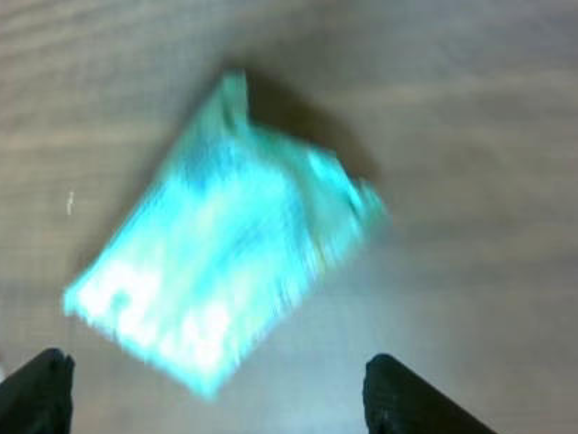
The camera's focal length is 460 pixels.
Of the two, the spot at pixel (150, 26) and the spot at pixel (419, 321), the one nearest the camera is the spot at pixel (150, 26).
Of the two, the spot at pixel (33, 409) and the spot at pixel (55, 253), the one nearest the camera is the spot at pixel (33, 409).
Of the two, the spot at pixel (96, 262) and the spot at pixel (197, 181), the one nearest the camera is the spot at pixel (197, 181).
